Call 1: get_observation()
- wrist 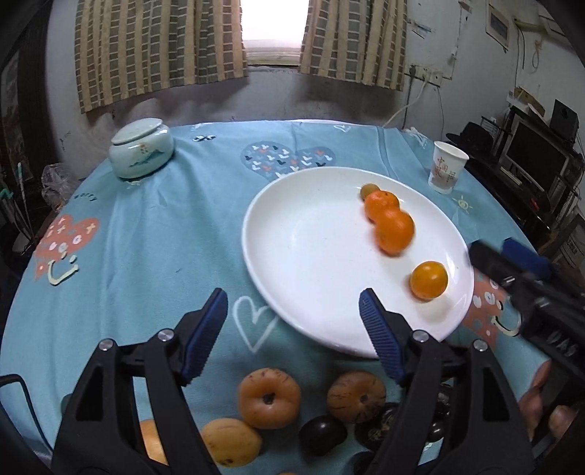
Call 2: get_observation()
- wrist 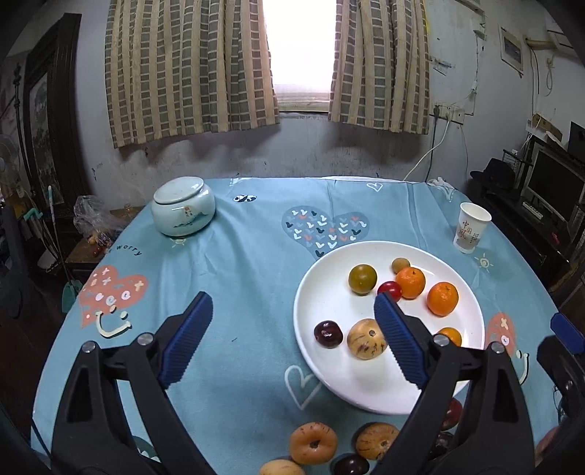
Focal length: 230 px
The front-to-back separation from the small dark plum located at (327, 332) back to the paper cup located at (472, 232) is 4.0 inches.
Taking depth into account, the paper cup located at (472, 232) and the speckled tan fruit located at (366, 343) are 12.1 inches apart.
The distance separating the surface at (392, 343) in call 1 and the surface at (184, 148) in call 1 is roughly 17.9 inches.
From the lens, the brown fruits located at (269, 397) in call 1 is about 4.5 inches away.
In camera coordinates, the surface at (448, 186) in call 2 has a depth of 21.8 inches.
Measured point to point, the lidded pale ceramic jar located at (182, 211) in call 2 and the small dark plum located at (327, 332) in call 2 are 12.4 inches apart.
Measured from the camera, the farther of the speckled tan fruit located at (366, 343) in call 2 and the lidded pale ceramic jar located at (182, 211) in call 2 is the lidded pale ceramic jar.
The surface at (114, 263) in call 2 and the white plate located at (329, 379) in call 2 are 16.0 inches apart.
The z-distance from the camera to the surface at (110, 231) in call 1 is 9.0 inches.
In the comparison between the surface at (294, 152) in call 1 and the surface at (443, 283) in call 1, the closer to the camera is the surface at (443, 283) in call 1.
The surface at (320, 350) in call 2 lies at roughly 8.6 inches from the camera.
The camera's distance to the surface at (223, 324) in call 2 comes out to 10.2 inches.
